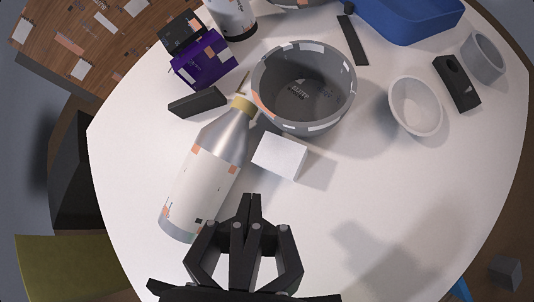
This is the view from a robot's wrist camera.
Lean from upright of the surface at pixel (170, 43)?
69 degrees
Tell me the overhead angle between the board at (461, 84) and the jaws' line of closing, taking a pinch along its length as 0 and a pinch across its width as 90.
73 degrees
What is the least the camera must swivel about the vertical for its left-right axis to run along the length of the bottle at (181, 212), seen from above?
61 degrees
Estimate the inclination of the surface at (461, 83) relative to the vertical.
90 degrees
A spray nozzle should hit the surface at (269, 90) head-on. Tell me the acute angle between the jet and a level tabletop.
10 degrees
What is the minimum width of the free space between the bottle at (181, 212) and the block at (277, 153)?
10 mm
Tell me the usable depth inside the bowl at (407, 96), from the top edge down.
24 mm
